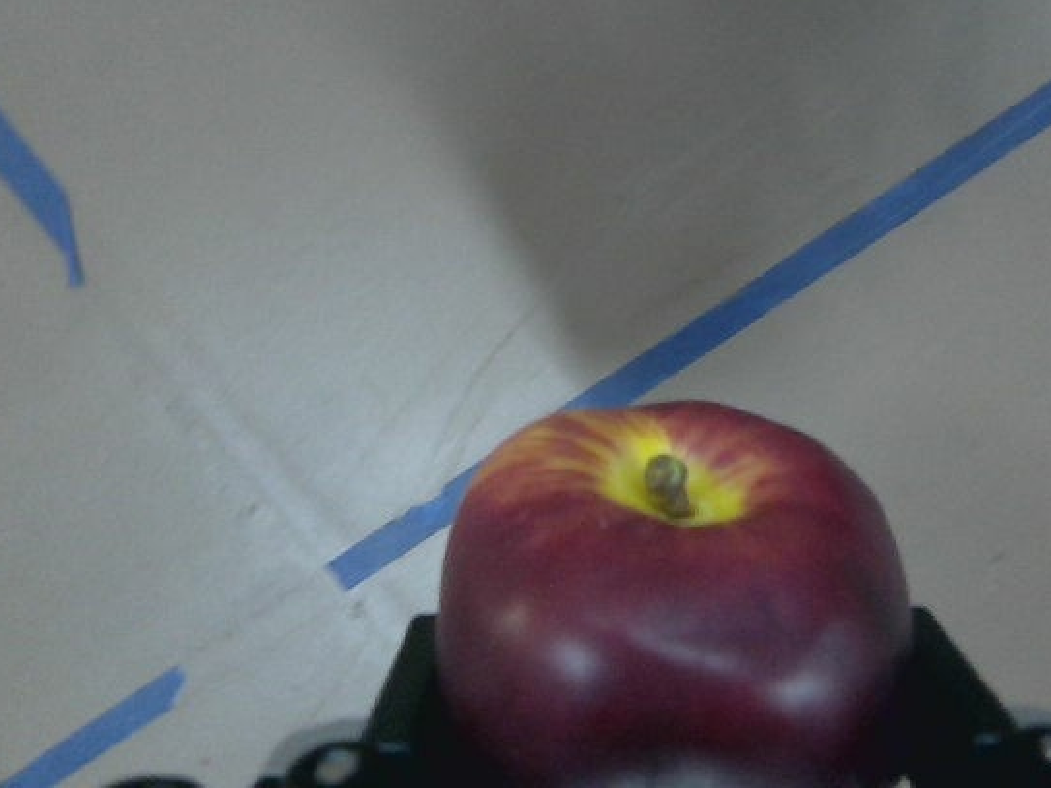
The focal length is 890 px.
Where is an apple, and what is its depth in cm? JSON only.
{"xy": [676, 608], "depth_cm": 11.3}
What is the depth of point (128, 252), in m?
0.21
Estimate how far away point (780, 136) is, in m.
0.22
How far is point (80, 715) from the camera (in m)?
0.24
